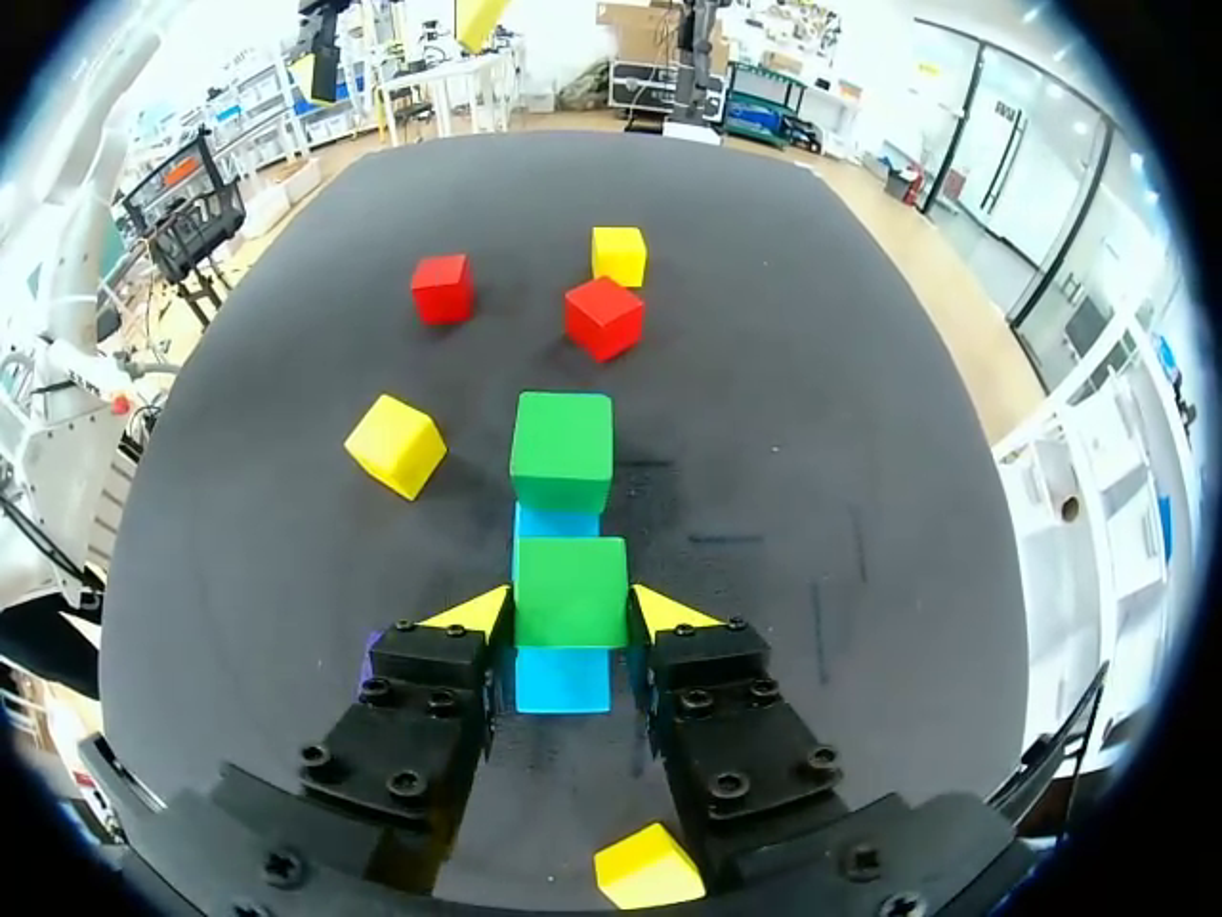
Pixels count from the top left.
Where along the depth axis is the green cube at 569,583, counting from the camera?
approx. 0.098 m
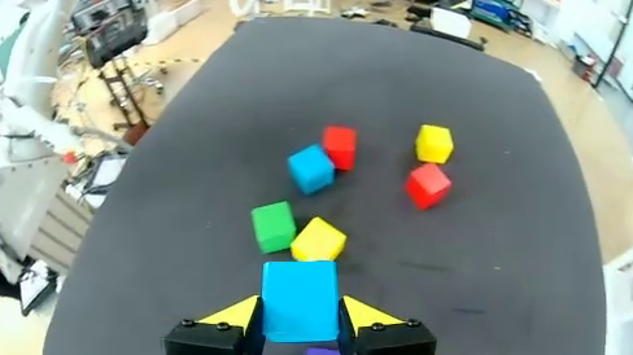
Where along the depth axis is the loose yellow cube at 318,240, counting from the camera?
approx. 0.213 m
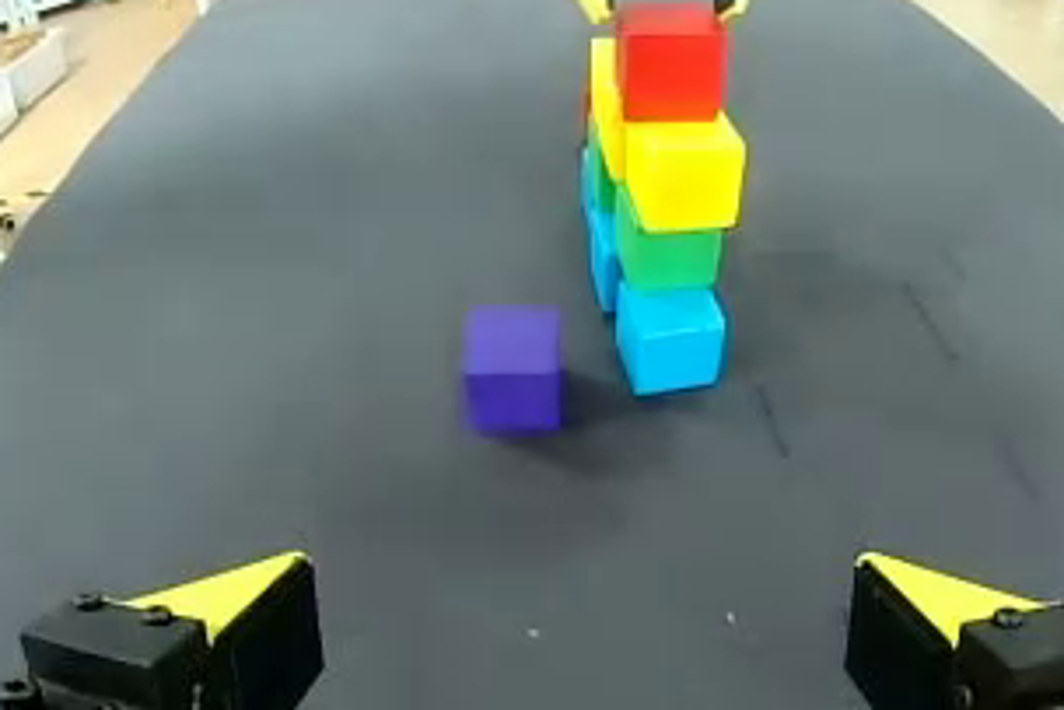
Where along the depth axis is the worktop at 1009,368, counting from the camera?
approx. 0.267 m
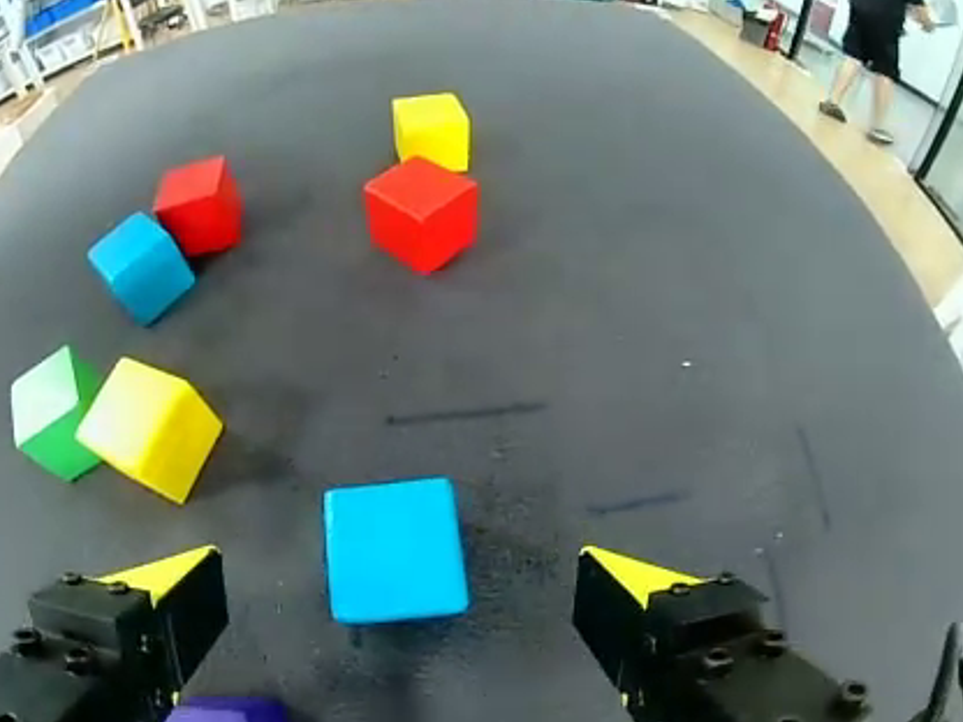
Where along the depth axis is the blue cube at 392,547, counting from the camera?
approx. 0.104 m
